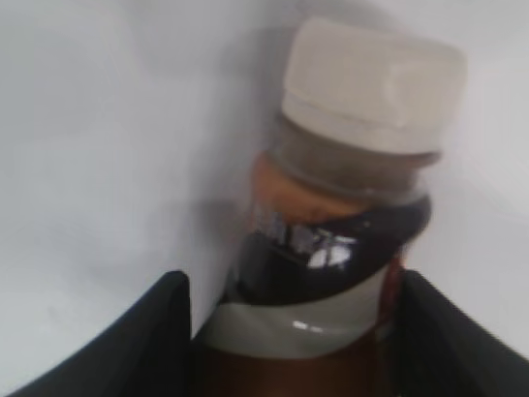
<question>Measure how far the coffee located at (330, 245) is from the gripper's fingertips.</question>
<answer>3.6 cm</answer>
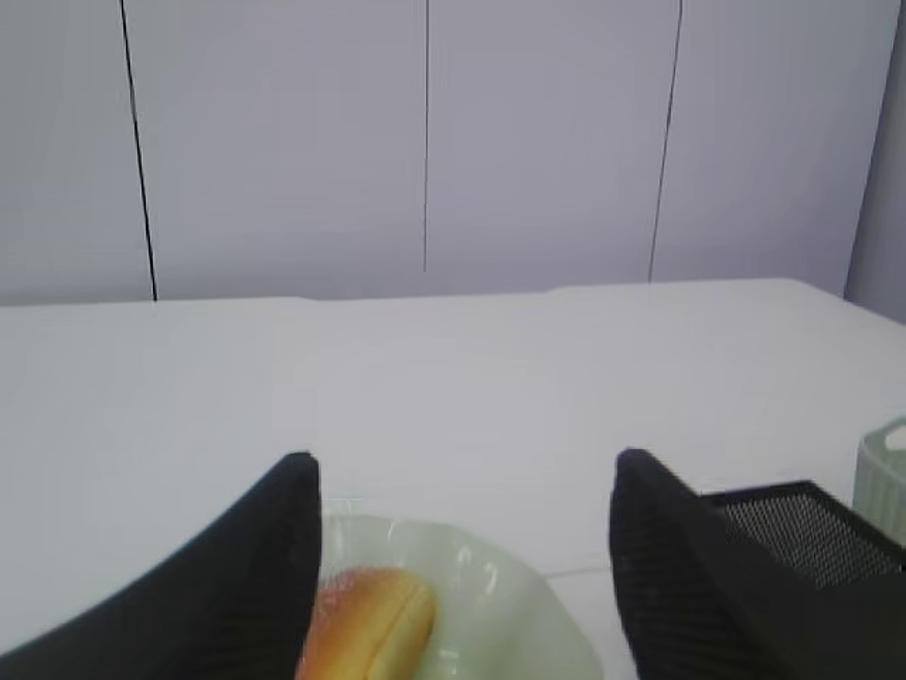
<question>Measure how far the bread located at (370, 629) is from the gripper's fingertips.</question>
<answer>23.9 cm</answer>
